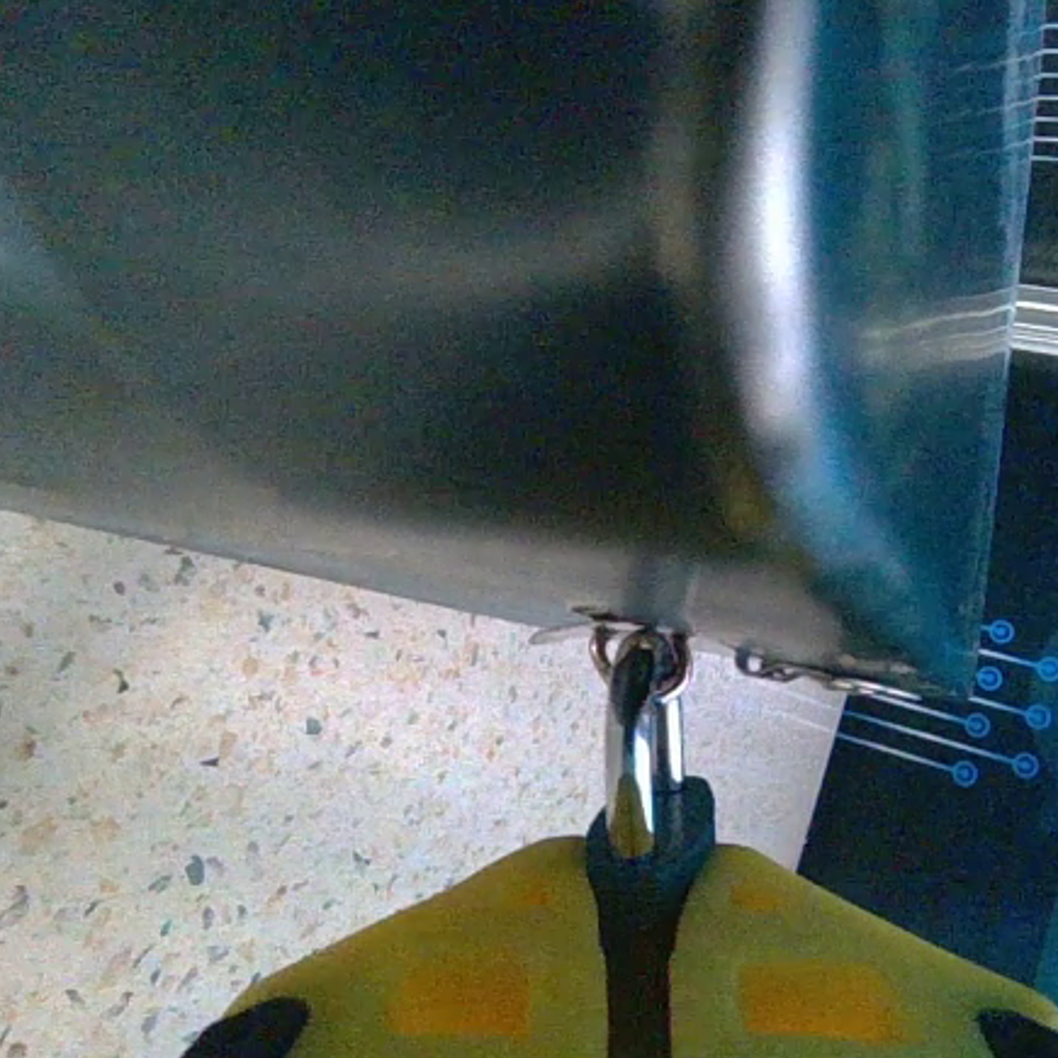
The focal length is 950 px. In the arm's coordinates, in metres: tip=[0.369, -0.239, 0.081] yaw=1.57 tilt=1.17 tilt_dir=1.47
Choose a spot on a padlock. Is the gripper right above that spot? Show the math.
Padlock: pixel (645, 823)
Spot straight below the gripper: (138, 713)
Error right in the image ≈ -0.003 m
Error up in the image ≈ 0.014 m (as if seen from straight overhead; perspective puts the point's pixel below the landing spot)
Image right, in the arm's axes = (cos(yaw), sin(yaw)) = (cos(1.57), sin(1.57)) = (0.001, 1.000)
Image up, in the arm's axes = (-sin(yaw), cos(yaw)) = (-1.000, 0.001)
Move = error right × image right + error up × image up = -0.003 × (0.001, 1.000) + 0.014 × (-1.000, 0.001) = (-0.014, -0.003) m
Goal = tip + move = (0.369, -0.239) + (-0.014, -0.003) = (0.355, -0.242) m
Distance to move = √((-0.014)² + (-0.003)²) = 0.014 m
Lined up (within 0.02 m)? 0.014 < 0.02, so yes
